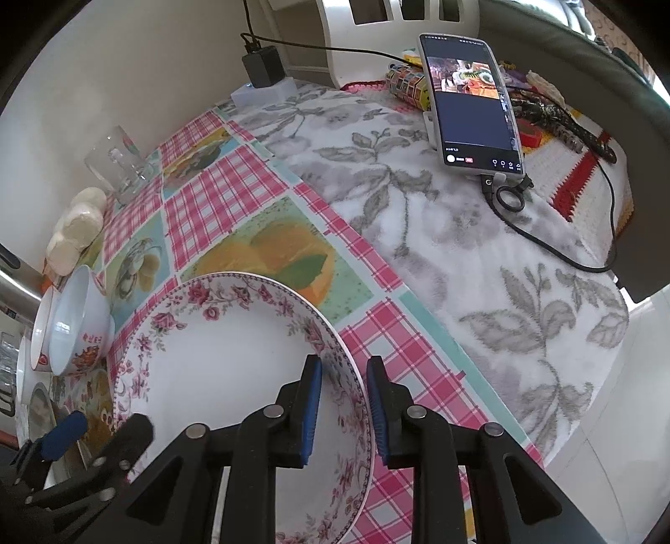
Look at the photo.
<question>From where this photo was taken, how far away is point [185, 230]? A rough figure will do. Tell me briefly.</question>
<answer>21 cm from the camera.</answer>
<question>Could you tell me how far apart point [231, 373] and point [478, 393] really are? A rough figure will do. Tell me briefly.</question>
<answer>Just about 14 cm.</answer>
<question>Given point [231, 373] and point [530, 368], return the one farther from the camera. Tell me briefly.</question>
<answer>point [231, 373]</answer>
